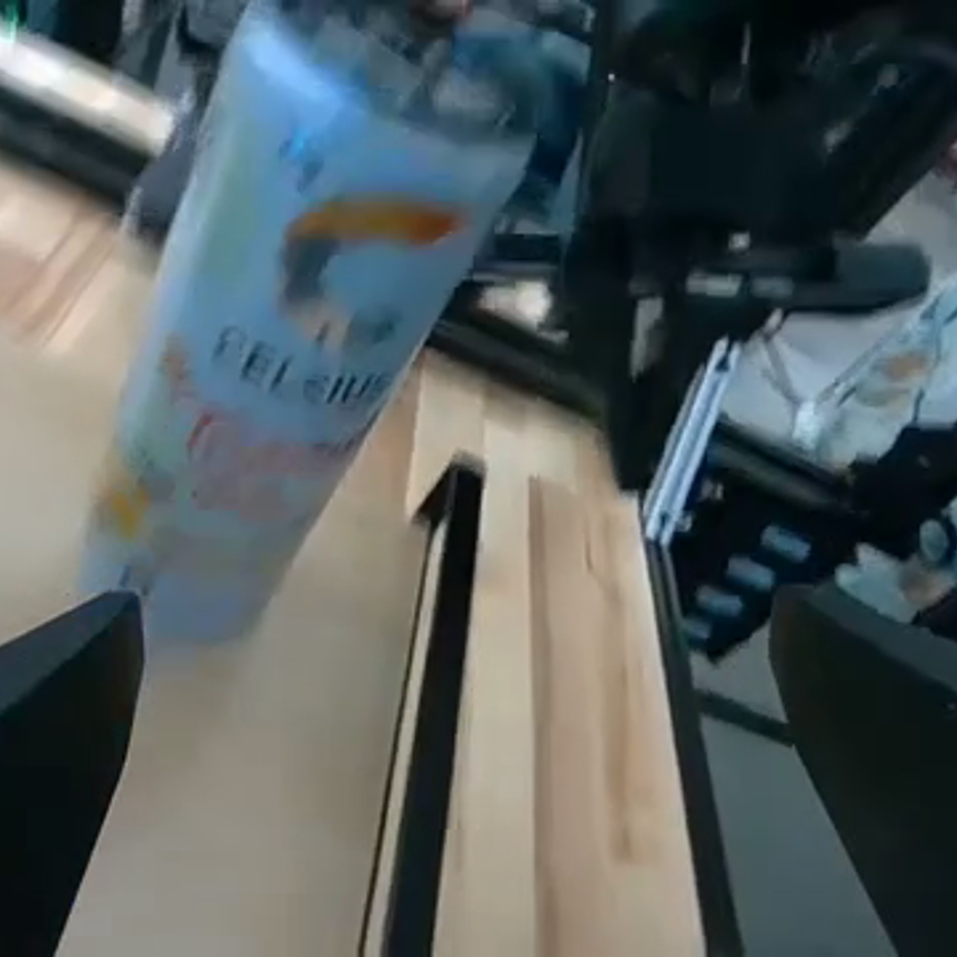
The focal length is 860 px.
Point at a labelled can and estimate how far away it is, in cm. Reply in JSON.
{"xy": [362, 134], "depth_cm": 14.5}
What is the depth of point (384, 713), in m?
0.251
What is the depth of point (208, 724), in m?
0.226
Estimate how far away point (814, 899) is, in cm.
160.1
